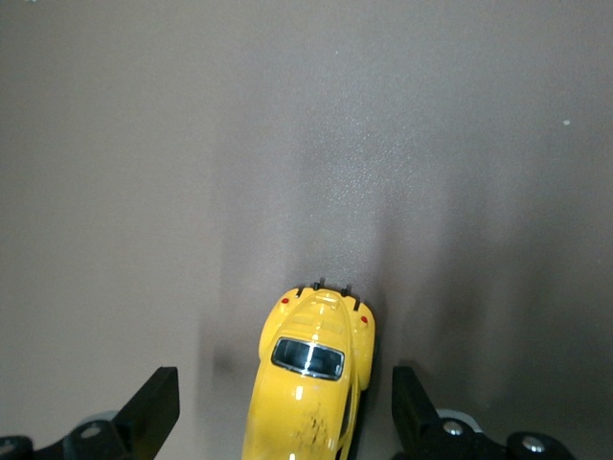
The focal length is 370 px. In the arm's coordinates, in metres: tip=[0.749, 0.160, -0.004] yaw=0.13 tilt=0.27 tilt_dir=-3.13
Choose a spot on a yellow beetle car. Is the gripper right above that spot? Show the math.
Yellow beetle car: pixel (312, 383)
Going straight down, the gripper lands at: (286, 374)
Offset right in the image ~ 0.021 m
Offset up in the image ~ 0.013 m, after correcting for the viewing angle (in raw pixels, the point is below the landing spot)
Image right, in the arm's axes = (cos(yaw), sin(yaw)) = (cos(0.13), sin(0.13)) = (0.992, 0.130)
Image up, in the arm's axes = (-sin(yaw), cos(yaw)) = (-0.130, 0.992)
Move = offset right * image right + offset up * image up = 0.021 * (0.992, 0.130) + 0.013 * (-0.130, 0.992) = (0.019, 0.016) m
Target = tip + move = (0.749, 0.160) + (0.019, 0.016) = (0.768, 0.176) m
Length of the move = sqrt(0.019**2 + 0.016**2) = 0.025 m
Lined up (within 0.02 m)? 0.025 >= 0.02, so no
